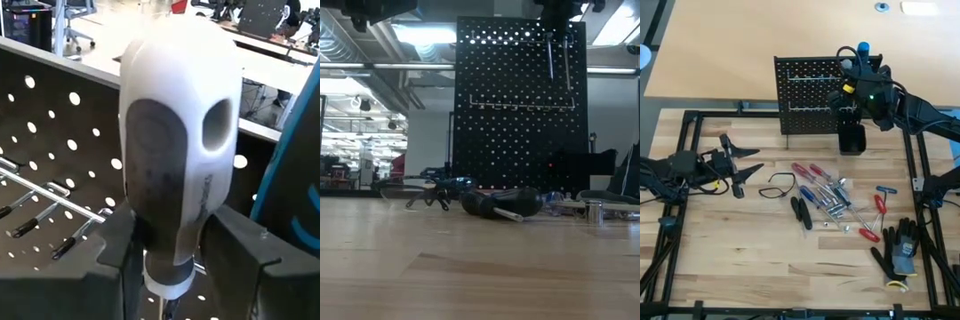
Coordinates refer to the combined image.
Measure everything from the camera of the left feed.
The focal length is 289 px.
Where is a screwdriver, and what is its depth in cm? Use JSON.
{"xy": [179, 133], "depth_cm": 6.4}
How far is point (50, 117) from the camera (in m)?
0.14
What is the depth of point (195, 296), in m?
0.15
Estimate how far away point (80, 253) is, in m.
0.06
